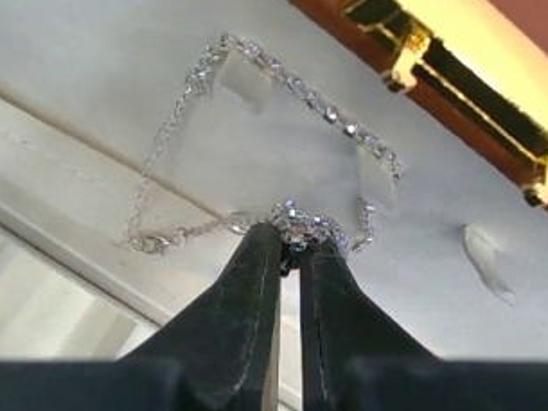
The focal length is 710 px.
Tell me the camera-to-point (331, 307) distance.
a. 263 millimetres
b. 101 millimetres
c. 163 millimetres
b.
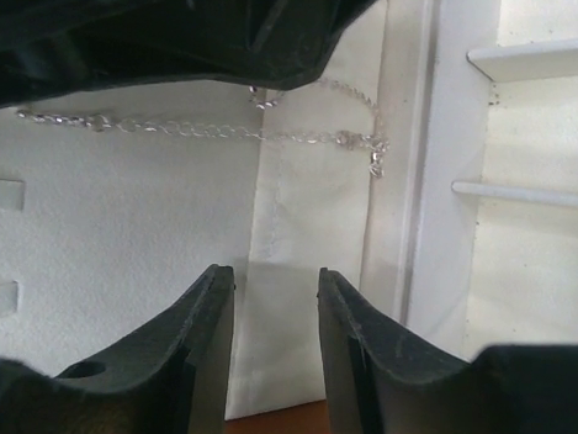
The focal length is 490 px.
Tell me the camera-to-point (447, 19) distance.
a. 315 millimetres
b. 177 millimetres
b.
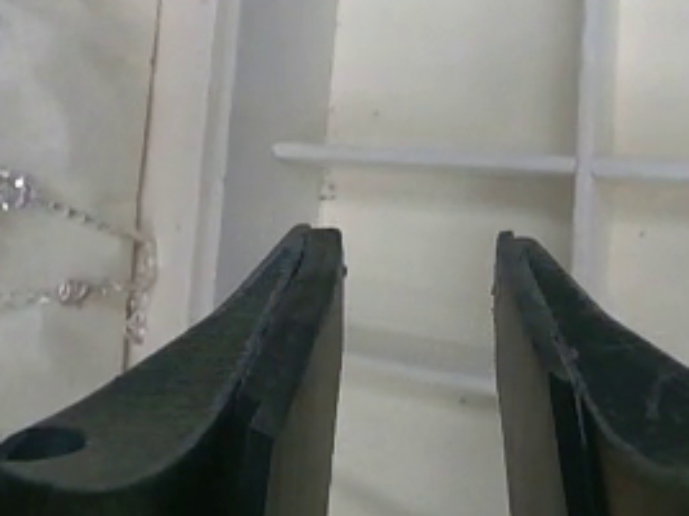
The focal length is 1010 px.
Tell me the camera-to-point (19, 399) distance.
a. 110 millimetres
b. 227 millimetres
b.
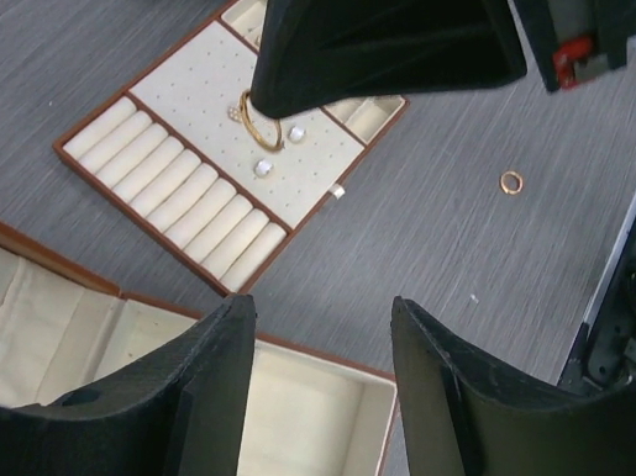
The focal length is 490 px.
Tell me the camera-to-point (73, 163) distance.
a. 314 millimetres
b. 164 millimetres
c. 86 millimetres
a.
